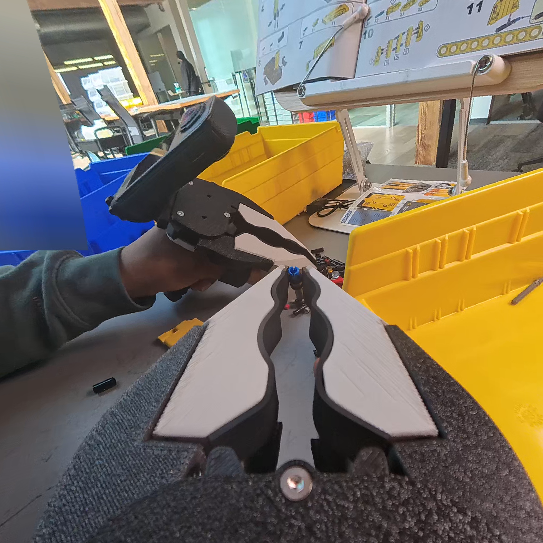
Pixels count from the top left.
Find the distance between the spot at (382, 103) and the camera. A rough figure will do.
0.32m
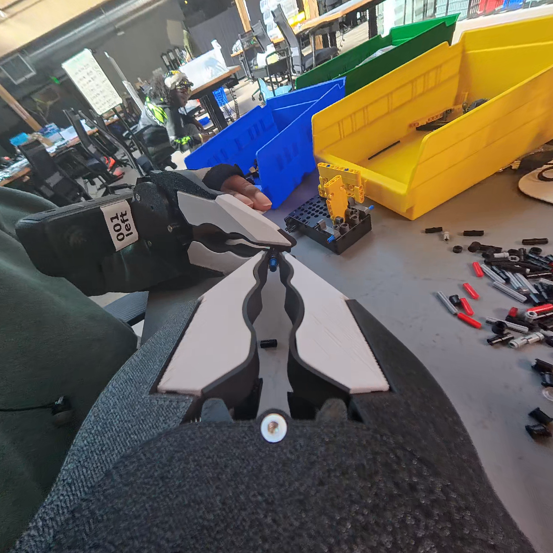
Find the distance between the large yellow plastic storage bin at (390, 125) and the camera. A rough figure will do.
0.40m
